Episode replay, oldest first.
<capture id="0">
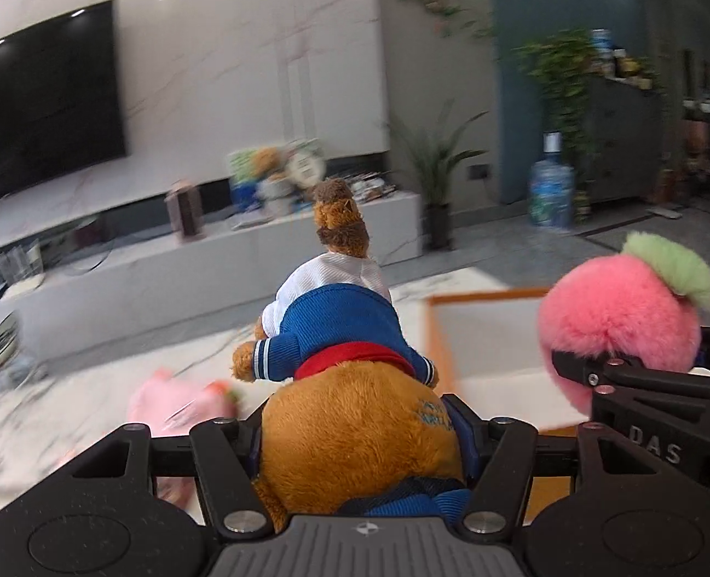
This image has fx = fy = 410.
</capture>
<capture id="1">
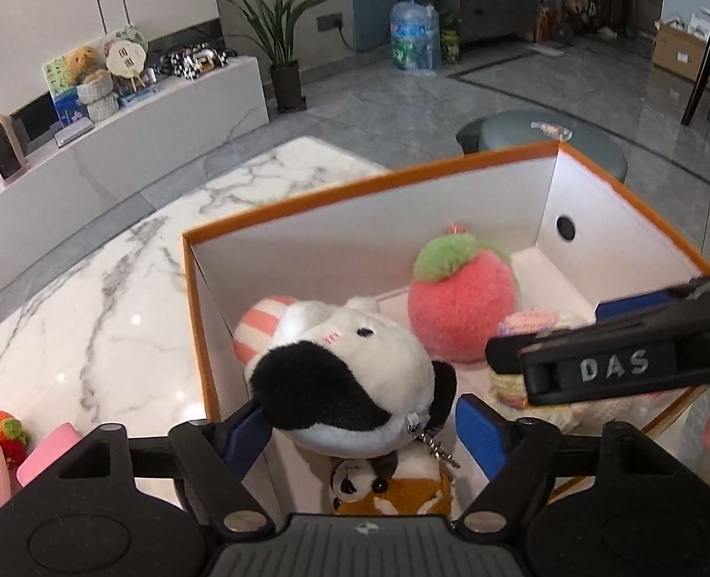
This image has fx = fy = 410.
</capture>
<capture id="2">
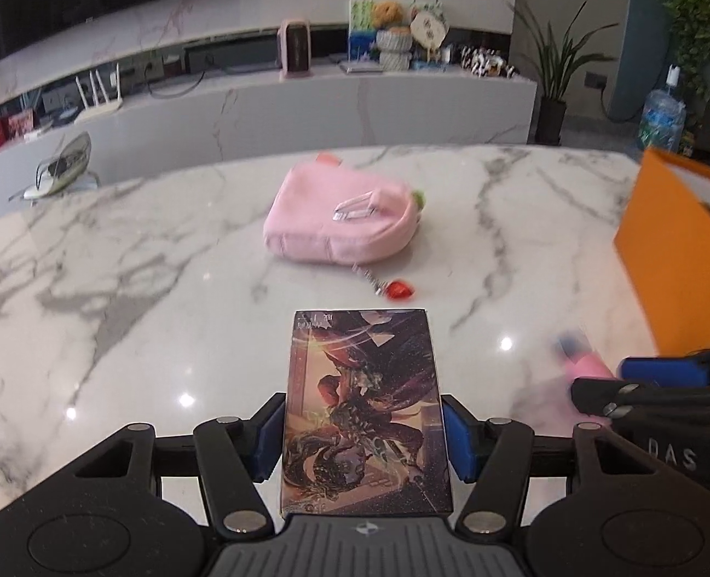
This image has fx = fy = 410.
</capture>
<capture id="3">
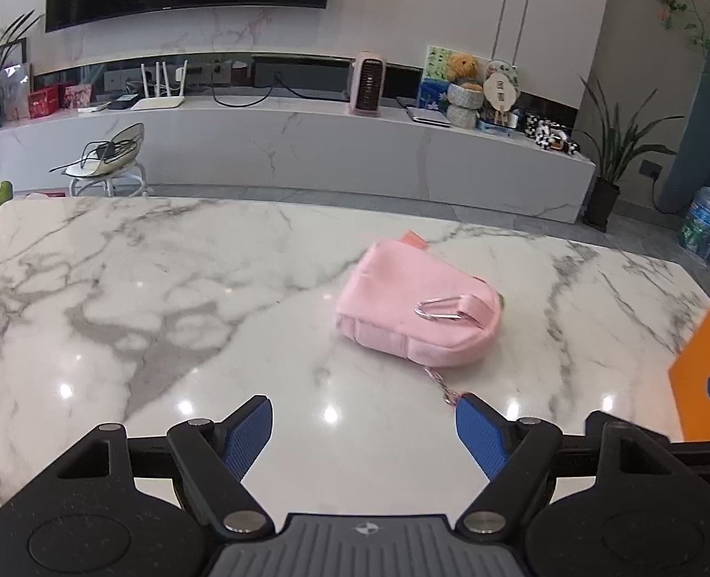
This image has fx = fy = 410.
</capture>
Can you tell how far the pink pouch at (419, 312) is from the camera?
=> Its depth is about 0.30 metres.
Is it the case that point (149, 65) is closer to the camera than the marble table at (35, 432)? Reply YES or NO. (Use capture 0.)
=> NO.
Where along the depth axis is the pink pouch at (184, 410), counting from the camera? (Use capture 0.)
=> It's about 0.39 metres away.
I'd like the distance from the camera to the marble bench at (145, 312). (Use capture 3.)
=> Its depth is about 0.32 metres.
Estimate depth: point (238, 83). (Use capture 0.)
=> 1.58 metres or so.
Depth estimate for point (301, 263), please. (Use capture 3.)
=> I'd estimate 0.41 metres.
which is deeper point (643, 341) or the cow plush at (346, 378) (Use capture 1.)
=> The cow plush at (346, 378) lies farther out.
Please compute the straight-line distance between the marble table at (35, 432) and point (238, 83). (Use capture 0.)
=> I'd say 1.60 metres.
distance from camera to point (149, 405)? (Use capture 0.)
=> 0.40 metres.
